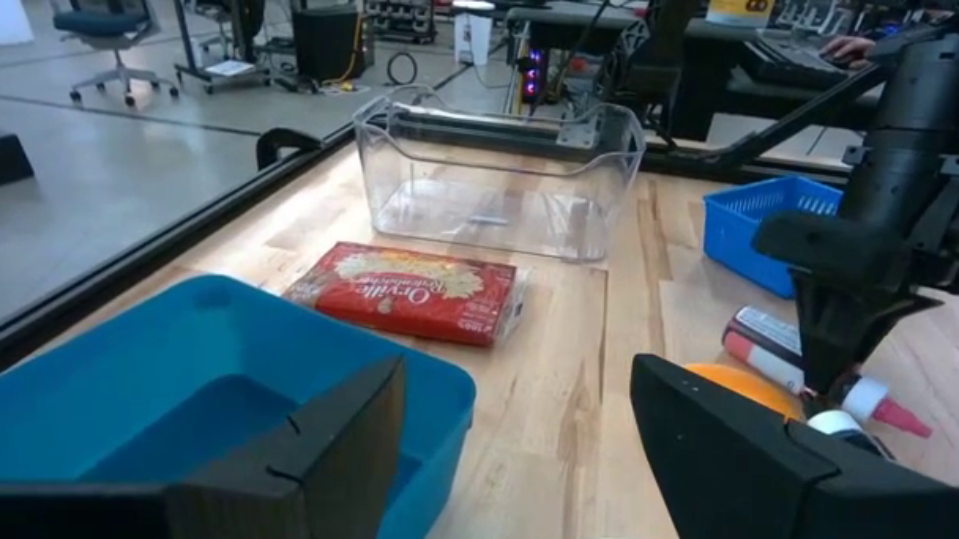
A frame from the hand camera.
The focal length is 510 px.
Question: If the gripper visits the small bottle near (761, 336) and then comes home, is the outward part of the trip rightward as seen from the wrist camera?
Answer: Yes

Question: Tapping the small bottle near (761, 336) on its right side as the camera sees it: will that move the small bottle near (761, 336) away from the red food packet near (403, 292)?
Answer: No

